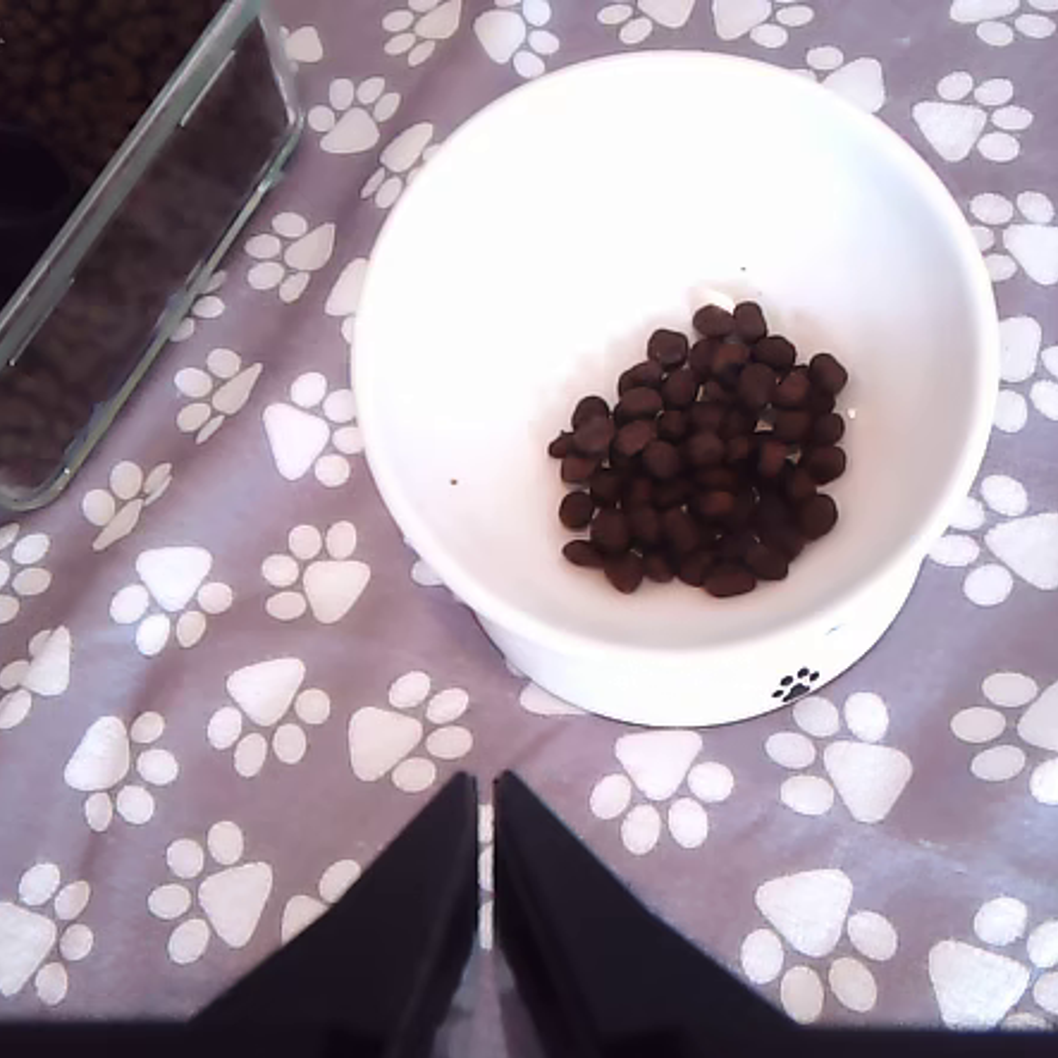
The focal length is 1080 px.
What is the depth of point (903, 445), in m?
0.23
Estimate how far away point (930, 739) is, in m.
0.25
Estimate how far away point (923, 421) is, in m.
0.23
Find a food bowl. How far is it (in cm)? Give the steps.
Location: (634, 189)
Edge pixels: (501, 651), (834, 96)
Size in the image = √((834 - 501)² + (651 - 96)²) = 647 px
Real size ≈ 14.5 cm
Depth = focal length × real size / size in the image = 1080 × 14.5 / 647 = 24.2 cm
